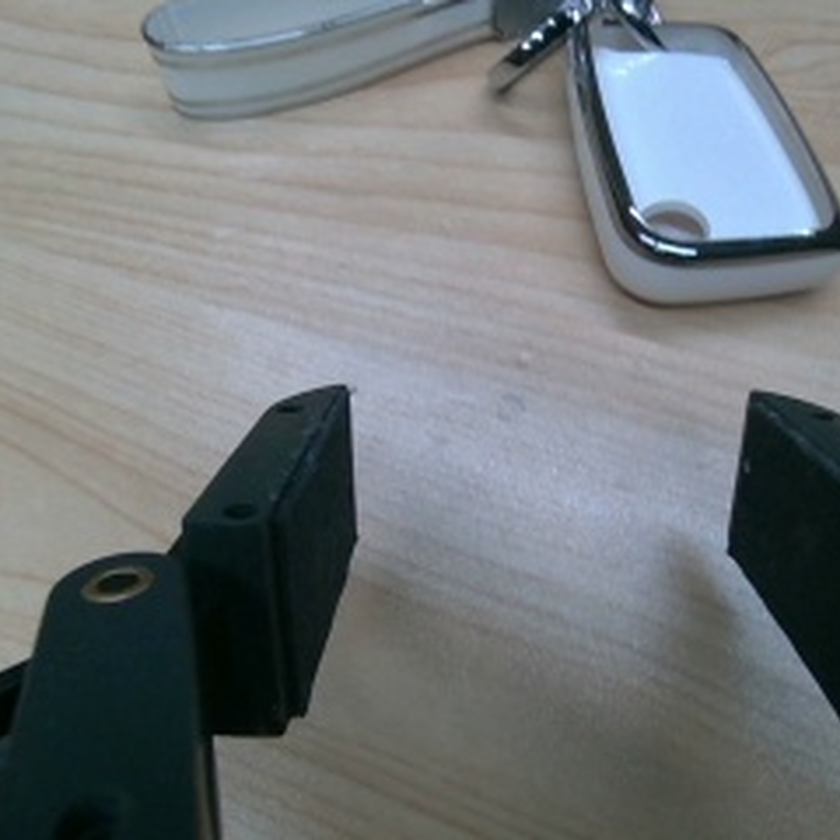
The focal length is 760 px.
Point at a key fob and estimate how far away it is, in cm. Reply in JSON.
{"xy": [715, 218], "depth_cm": 13.1}
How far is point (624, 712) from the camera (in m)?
0.106
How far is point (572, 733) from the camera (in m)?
0.105
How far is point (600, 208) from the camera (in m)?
0.138
